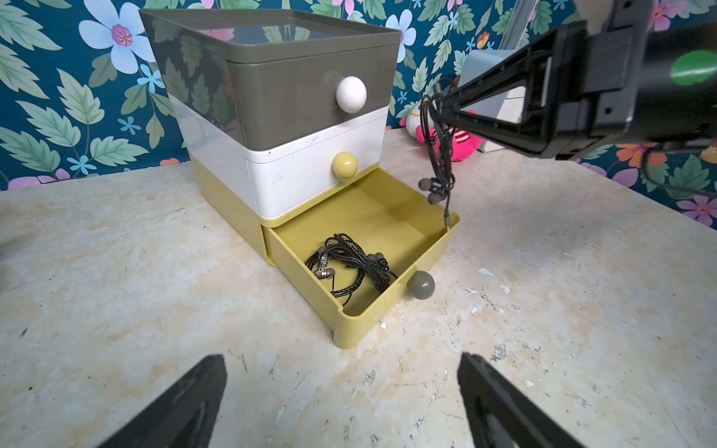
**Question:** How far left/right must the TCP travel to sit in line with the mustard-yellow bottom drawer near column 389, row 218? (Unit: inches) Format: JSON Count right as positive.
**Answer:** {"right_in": 2.5}

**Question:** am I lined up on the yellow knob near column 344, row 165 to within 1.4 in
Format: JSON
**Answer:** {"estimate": true}

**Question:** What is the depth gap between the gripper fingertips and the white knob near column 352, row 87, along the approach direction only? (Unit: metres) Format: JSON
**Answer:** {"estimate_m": 0.188}

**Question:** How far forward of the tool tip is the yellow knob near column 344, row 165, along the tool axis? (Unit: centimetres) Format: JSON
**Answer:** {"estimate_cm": 20.8}

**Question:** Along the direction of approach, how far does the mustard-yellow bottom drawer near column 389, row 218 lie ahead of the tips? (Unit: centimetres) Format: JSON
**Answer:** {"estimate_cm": 28.0}

